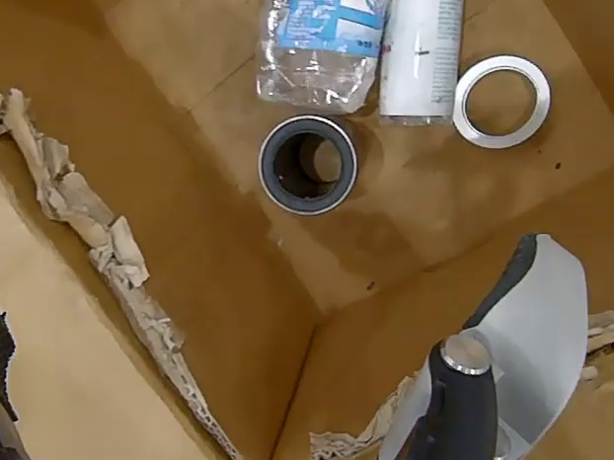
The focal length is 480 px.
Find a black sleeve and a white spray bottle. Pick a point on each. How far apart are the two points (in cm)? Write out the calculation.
Black sleeve: pixel (270, 169), depth ≈ 24.8 cm
White spray bottle: pixel (424, 10), depth ≈ 23.3 cm
Difference across the image ≈ 11.1 cm
Depth difference = 24.8 - 23.3 = 1.5 cm
Total distance = √(difference across the image² + depth difference²) = √(11.1² + 1.5²) = 11.2 cm
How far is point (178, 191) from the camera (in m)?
0.28
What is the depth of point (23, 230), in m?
0.19
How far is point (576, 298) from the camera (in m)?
0.08
